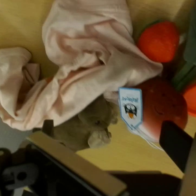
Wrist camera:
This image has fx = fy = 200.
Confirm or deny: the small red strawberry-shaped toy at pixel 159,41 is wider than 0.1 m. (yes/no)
No
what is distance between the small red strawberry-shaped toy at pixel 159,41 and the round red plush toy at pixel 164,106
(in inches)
That's roughly 2.8 in.
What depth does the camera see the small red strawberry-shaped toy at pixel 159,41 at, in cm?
I'd estimate 22.0 cm.
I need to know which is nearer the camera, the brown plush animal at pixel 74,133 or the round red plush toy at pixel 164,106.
The round red plush toy is closer.
